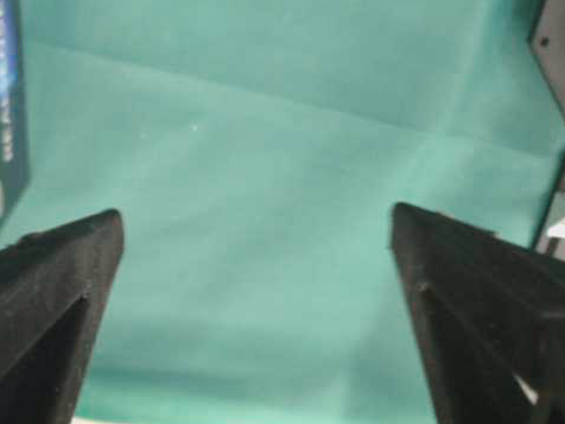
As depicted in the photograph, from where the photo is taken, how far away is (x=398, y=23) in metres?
0.438

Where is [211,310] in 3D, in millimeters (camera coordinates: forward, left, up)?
(495, 45, -63)

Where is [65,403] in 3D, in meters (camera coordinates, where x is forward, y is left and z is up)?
(0.127, 0.036, -0.032)

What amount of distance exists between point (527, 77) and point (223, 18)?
0.594 ft

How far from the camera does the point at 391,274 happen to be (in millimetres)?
499

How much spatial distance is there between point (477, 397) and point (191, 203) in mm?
356

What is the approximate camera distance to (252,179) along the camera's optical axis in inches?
18.32

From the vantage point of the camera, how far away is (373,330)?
51.4 centimetres

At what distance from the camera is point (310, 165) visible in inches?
18.34

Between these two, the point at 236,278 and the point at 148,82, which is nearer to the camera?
the point at 148,82

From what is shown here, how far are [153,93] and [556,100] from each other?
23.2cm

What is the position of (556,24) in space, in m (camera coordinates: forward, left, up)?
(0.429, -0.151, 0.104)

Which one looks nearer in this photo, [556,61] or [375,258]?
[556,61]

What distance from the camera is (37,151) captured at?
1.453 feet

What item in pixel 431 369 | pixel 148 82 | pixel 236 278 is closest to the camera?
pixel 431 369

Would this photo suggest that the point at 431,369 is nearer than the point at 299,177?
Yes

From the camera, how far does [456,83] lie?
0.454 m

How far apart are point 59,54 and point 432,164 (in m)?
0.228

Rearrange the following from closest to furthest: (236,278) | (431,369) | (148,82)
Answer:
(431,369) → (148,82) → (236,278)

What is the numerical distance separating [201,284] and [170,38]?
155 mm

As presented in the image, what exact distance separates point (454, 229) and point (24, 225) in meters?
0.374

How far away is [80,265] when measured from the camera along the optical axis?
0.130 m

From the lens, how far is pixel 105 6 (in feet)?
1.372
